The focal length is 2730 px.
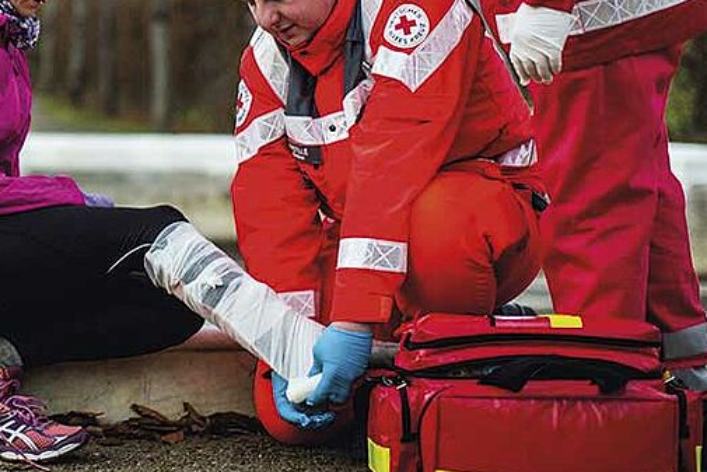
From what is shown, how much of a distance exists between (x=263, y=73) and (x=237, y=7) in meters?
21.7

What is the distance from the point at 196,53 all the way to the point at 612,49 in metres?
24.7

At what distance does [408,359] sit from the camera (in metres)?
5.64

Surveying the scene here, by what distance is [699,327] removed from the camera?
21.4 ft

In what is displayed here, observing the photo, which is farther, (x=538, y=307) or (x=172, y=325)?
(x=538, y=307)

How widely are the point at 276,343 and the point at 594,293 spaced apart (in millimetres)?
777

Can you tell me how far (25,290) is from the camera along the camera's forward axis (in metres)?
6.39

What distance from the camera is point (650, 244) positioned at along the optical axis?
254 inches

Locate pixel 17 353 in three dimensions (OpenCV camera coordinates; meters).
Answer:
(-0.81, 0.28, 6.56)

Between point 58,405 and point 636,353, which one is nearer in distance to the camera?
point 636,353

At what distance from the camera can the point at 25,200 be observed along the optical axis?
6.36m

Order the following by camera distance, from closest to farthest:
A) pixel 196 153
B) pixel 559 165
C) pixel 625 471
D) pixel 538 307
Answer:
pixel 625 471
pixel 559 165
pixel 538 307
pixel 196 153

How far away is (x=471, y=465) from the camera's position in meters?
5.37

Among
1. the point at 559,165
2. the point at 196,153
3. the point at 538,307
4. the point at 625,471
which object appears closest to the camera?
the point at 625,471

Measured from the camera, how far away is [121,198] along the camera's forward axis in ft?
48.7

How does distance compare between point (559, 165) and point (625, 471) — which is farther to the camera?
point (559, 165)

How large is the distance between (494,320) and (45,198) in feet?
4.21

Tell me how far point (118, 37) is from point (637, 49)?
29453 millimetres

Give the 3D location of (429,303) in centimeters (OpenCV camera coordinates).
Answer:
(17, 15, 618)

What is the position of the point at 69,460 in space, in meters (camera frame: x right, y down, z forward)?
(-0.66, 0.52, 6.35)

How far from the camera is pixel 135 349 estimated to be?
264 inches

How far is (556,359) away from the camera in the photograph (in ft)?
18.0

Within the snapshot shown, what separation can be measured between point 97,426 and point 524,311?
112 cm
